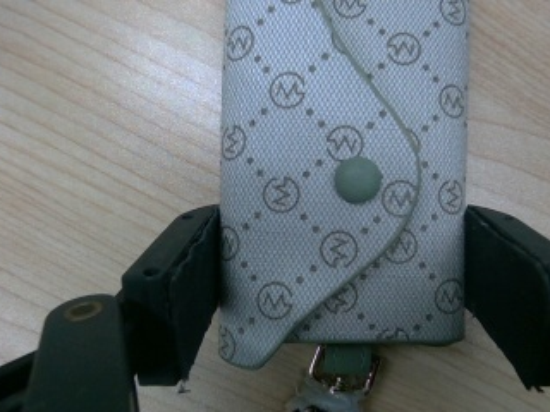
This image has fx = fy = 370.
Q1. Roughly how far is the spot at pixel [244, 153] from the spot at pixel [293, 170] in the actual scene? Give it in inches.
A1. As the crow flies, the spot at pixel [244, 153] to the spot at pixel [293, 170] is 0.4 inches.

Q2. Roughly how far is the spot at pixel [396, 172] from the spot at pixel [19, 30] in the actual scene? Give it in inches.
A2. As the crow flies, the spot at pixel [396, 172] to the spot at pixel [19, 30] is 4.7 inches.

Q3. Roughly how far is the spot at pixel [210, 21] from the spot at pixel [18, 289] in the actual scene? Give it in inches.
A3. As the crow flies, the spot at pixel [210, 21] to the spot at pixel [18, 289] is 3.9 inches.

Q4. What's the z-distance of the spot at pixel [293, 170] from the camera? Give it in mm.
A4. The z-distance from the camera to the spot at pixel [293, 170] is 78 millimetres.

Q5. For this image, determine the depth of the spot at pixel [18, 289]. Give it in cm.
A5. The spot at pixel [18, 289] sits 11.9 centimetres from the camera.

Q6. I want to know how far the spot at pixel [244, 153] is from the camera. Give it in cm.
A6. The distance between the lens and the spot at pixel [244, 153] is 8.0 centimetres.

